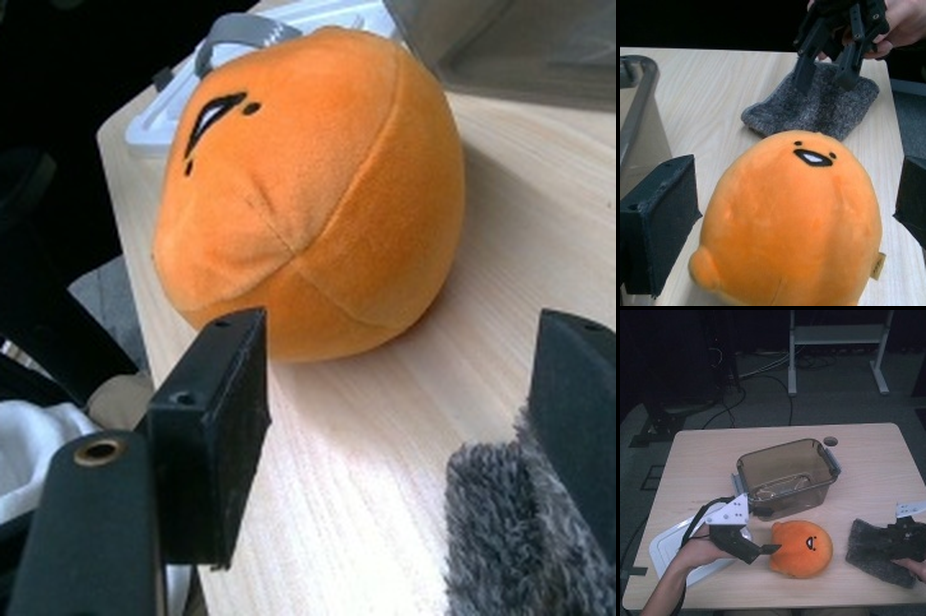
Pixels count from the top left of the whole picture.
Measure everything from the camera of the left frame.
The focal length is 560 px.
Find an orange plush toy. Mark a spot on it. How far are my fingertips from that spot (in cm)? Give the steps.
Where the fingertips would meet: at (390, 340), depth ≈ 11.2 cm
Orange plush toy: at (317, 180), depth ≈ 15.7 cm
Forward = object depth - fingertip depth = 15.7 - 11.2 = 4.5 cm
Right of the fingertips ≈ -1.7 cm
Down from the fingertips ≈ -4.2 cm
Straight-line distance = √(forward² + right² + down²) = √(4.5² + (-1.7)² + (-4.2)²) = 6.4 cm
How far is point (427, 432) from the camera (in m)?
0.19
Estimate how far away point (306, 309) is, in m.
0.17
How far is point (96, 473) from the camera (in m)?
0.06
